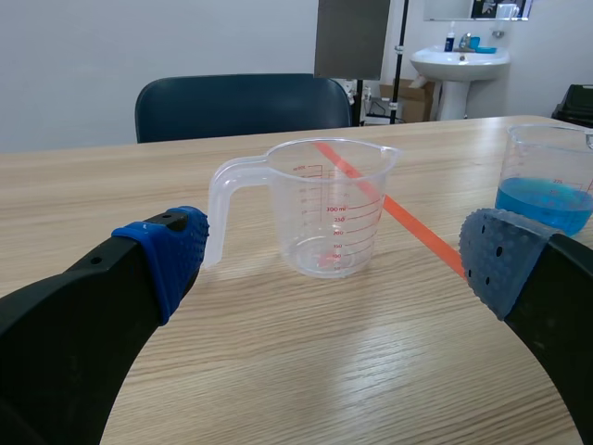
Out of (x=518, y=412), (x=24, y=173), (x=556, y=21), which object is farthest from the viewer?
(x=556, y=21)

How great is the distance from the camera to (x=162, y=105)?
67.7 cm

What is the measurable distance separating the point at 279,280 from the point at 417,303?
10.1 centimetres

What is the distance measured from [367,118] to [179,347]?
2.268 m

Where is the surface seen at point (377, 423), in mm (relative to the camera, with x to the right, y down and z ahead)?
(38, 95, 177)

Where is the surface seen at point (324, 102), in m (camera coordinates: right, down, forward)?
(0.050, -0.253, 0.728)

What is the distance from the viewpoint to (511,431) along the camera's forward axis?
0.174 meters

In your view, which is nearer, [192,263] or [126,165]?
[192,263]

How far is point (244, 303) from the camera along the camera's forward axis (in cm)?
25.4

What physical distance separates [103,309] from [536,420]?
0.671 ft

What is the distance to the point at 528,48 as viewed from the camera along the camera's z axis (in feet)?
7.440

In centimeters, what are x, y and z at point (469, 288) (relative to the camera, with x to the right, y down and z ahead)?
(12.5, 4.4, 26.8)

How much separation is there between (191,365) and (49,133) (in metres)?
0.883

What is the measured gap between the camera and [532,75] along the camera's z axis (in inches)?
91.43

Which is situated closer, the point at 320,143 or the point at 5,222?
the point at 320,143

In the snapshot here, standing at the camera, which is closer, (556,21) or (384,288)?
(384,288)

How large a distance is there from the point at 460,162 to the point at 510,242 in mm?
465

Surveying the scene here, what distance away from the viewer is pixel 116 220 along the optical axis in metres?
0.359

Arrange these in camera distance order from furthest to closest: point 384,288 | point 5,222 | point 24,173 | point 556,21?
point 556,21
point 24,173
point 5,222
point 384,288

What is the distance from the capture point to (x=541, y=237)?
83mm

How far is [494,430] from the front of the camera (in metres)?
0.174

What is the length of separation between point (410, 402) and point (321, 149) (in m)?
0.193

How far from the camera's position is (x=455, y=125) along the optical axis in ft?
2.317
